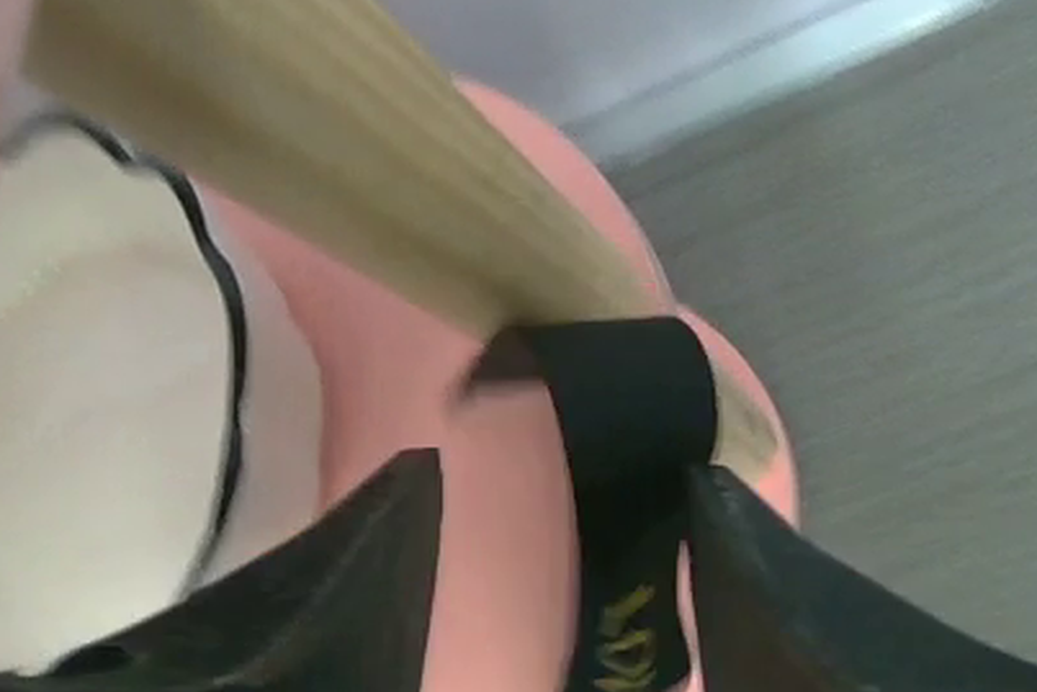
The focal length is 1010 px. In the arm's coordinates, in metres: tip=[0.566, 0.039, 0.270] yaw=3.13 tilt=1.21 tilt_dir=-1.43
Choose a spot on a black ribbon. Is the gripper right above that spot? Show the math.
Black ribbon: pixel (634, 397)
Where the gripper would land: (558, 485)
Offset right in the image: about 0.010 m
Offset up in the image: about 0.014 m
Image right, in the arm's axes = (cos(yaw), sin(yaw)) = (cos(3.13), sin(3.13)) = (-1.000, 0.012)
Image up, in the arm's axes = (-sin(yaw), cos(yaw)) = (-0.012, -1.000)
Move = offset right * image right + offset up * image up = 0.010 * (-1.000, 0.012) + 0.014 * (-0.012, -1.000) = (-0.010, -0.014) m
Target = tip + move = (0.566, 0.039) + (-0.010, -0.014) = (0.556, 0.025) m
Distance to move = sqrt((-0.010)^2 + (-0.014)^2) = 0.017 m
Lined up (within 0.02 m)? 0.017 < 0.02, so yes
